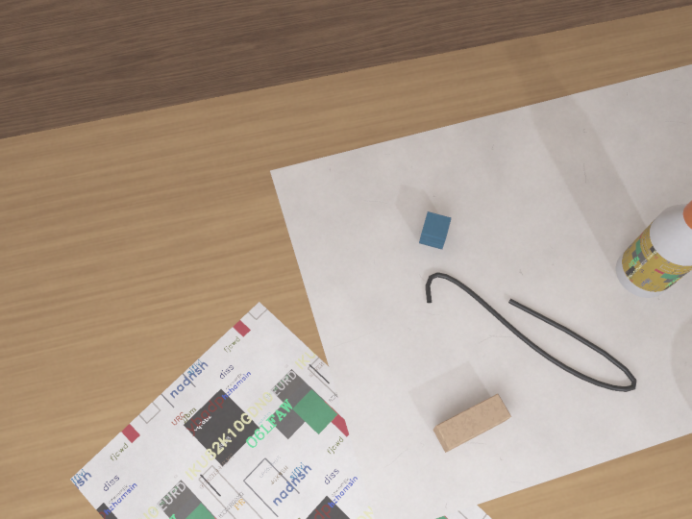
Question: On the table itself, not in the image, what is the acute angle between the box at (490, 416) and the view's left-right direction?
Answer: 26 deg

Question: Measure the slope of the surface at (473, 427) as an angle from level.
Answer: 0 deg

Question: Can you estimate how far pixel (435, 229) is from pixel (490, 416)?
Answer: 6.8 inches

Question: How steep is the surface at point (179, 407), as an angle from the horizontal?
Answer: 0 deg

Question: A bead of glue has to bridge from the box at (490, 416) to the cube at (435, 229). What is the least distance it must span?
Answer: 5.7 inches

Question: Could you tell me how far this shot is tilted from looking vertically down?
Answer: 24 deg

